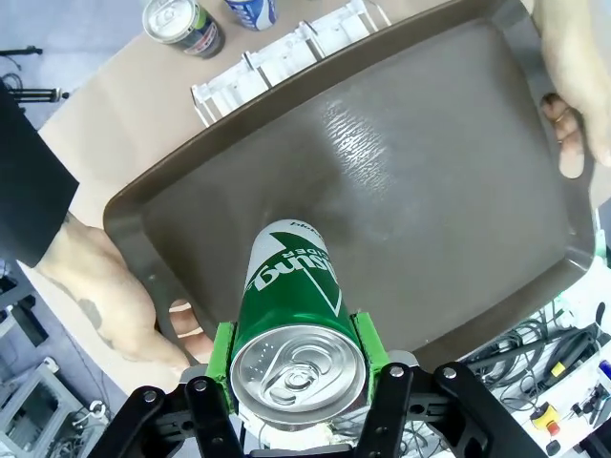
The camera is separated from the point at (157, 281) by 276 mm.
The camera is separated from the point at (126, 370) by 575 mm.
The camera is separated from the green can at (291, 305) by 125 mm.
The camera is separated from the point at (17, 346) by 1681 mm.
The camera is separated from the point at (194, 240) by 288 mm.
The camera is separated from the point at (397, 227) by 290 mm.
